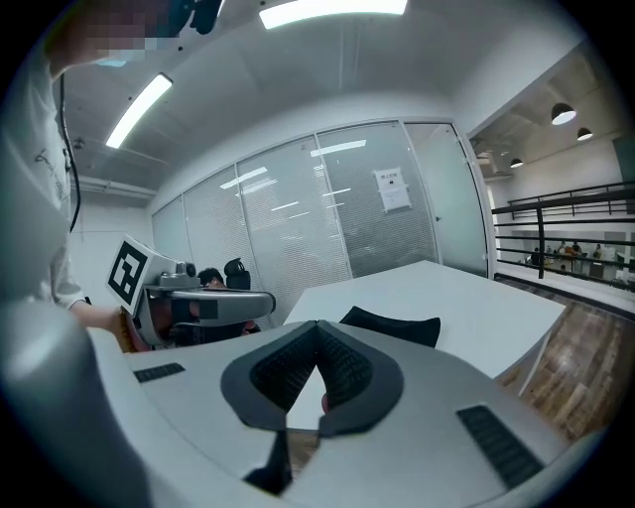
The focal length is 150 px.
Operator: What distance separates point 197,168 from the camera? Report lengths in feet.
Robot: 5.4 ft
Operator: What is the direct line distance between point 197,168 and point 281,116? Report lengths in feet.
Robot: 4.5 ft
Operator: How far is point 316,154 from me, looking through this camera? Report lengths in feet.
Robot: 4.8 ft
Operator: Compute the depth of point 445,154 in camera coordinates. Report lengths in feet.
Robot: 4.3 ft
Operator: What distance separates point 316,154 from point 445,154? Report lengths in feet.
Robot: 5.2 ft
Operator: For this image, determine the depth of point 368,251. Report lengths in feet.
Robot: 4.8 ft
